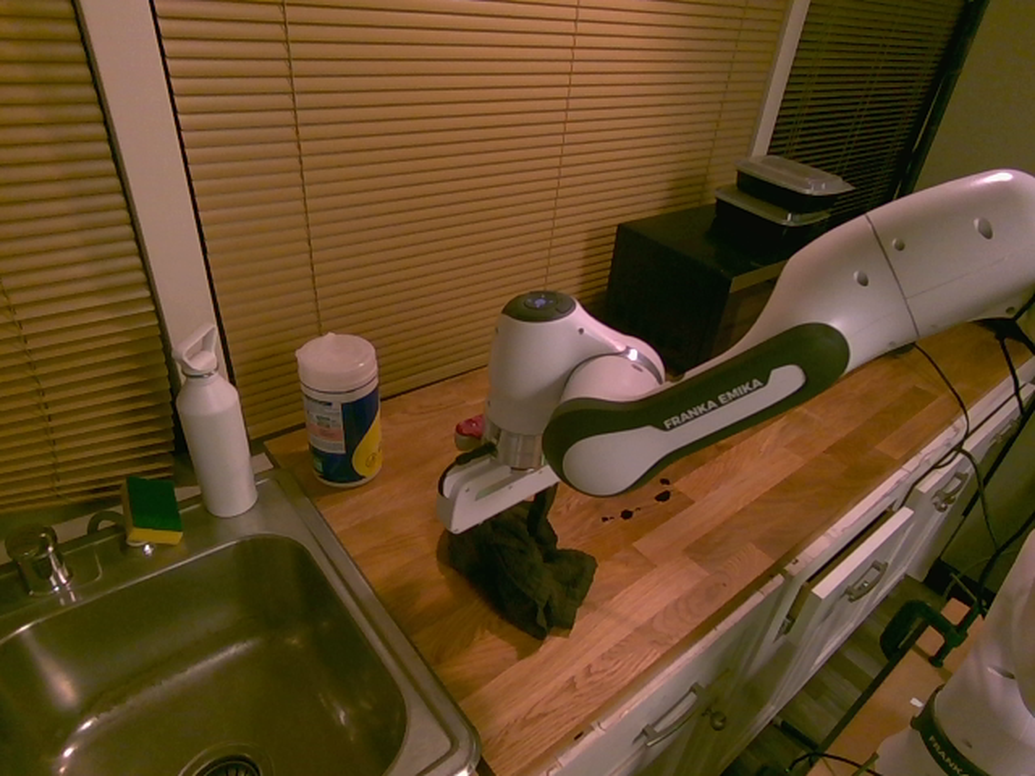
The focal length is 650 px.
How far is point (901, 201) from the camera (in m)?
0.49
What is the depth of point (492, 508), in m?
0.71
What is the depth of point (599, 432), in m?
0.53
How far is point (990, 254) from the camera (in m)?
0.45
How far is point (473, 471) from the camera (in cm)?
67.1
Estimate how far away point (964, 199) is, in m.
0.46
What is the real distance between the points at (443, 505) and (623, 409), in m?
0.25
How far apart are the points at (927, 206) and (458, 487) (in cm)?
47.2
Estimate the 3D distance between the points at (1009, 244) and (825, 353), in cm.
13.7
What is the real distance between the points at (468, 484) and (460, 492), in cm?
1.2
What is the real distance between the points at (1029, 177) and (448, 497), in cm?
55.2
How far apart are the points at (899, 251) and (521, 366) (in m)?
0.32
